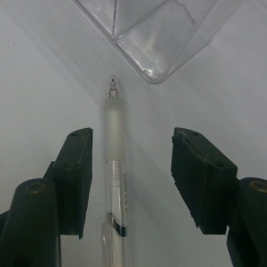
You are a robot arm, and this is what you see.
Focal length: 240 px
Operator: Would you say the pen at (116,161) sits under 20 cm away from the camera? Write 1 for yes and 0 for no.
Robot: 1
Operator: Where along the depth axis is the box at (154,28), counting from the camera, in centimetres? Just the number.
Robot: 16.6
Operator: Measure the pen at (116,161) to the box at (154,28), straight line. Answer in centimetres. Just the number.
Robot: 9.5
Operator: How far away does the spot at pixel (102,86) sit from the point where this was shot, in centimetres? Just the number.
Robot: 15.6
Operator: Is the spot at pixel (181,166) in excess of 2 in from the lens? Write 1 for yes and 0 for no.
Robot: 1
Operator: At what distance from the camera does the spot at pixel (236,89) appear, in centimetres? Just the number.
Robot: 16.7
